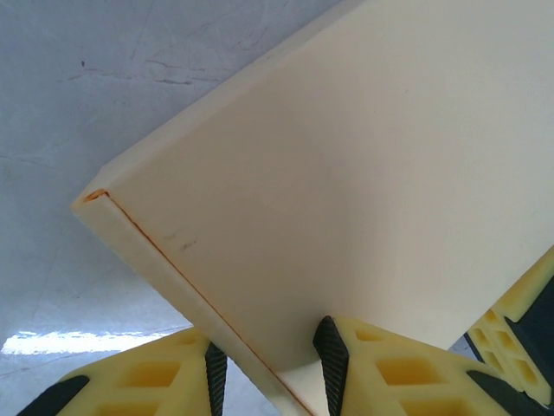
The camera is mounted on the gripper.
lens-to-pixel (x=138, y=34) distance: 9.3 centimetres
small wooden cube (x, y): not visible
